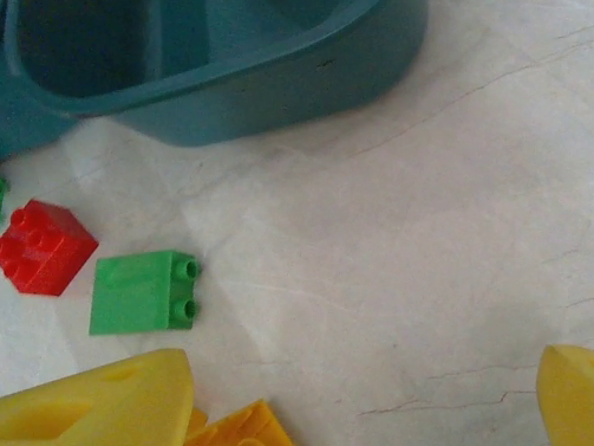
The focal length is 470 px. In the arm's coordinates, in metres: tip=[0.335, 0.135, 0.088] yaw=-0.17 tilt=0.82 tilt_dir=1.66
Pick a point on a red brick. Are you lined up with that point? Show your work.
Red brick: at (40, 246)
Spot straight below the gripper: (421, 364)
Error right in the image ≈ -0.158 m
Error up in the image ≈ 0.048 m
Image right, in the arm's axes = (cos(yaw), sin(yaw)) = (cos(-0.17), sin(-0.17)) = (0.986, -0.169)
Image up, in the arm's axes = (-sin(yaw), cos(yaw)) = (0.169, 0.986)
Move = error right × image right + error up × image up = -0.158 × (0.986, -0.169) + 0.048 × (0.169, 0.986) = (-0.148, 0.074) m
Goal = tip + move = (0.335, 0.135) + (-0.148, 0.074) = (0.187, 0.209) m
Distance to move = √((-0.148)² + 0.074²) = 0.165 m
Lined up (within 0.02 m)? 0.165 ≥ 0.02, so no
